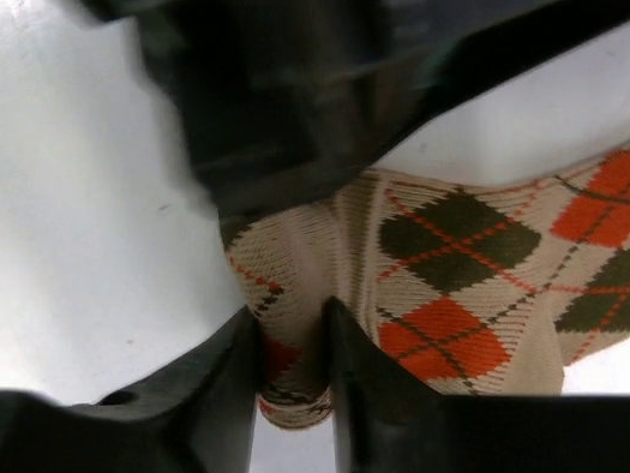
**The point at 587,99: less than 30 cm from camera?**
yes

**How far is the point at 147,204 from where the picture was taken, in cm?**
13.5 cm

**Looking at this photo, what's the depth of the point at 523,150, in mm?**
156 mm

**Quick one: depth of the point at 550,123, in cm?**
15.5 cm

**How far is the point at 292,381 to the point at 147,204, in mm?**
65 mm

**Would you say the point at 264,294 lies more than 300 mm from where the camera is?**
no

